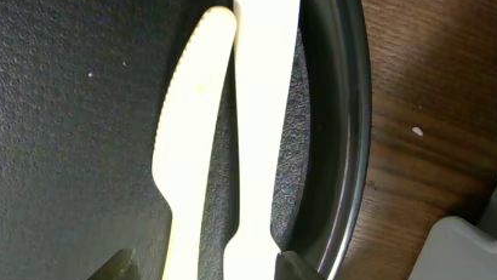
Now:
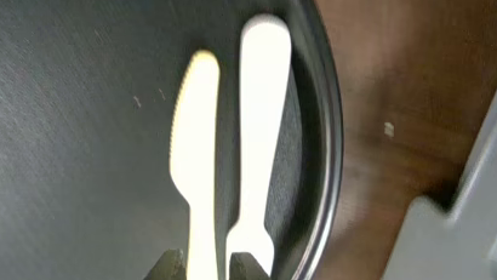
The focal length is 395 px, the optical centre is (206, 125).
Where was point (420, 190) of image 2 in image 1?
[445, 210]
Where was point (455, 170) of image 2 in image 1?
[486, 186]
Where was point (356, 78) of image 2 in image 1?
[383, 71]
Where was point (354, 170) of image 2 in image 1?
[371, 183]
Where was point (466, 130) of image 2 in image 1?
out of view
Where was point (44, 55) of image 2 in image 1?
out of view
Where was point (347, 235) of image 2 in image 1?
[354, 265]
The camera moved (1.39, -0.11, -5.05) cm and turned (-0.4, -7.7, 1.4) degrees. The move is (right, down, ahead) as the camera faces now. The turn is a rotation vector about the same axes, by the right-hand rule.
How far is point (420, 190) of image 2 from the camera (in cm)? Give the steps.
Match in image 1: (445, 210)
Lens distortion: small
Corrected for the turn = (445, 210) rotated by (0.4, 7.7, -1.4) degrees = (526, 208)
Disparity in x = 526 - 420 = 106 px
Pixels from centre = 526 - 206 = 320 px
Depth = (focal length · move right - pixels from centre · move ahead) / disparity = (395 · 1.39 - 320 · (-5.05)) / 106 = (549.05 - (-1616)) / 106 = 2165.05 / 106 = 20.4 cm
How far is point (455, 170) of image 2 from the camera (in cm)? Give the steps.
Match in image 1: (486, 186)
Lens distortion: small
Corrected for the turn = (486, 186) rotated by (0.4, 7.7, -1.4) degrees = (576, 182)
Disparity in x = 576 - 455 = 121 px
Pixels from centre = 576 - 206 = 370 px
Depth = (focal length · move right - pixels from centre · move ahead) / disparity = (395 · 1.39 - 370 · (-5.05)) / 121 = (549.05 - (-1868.5)) / 121 = 2417.55 / 121 = 20.0 cm
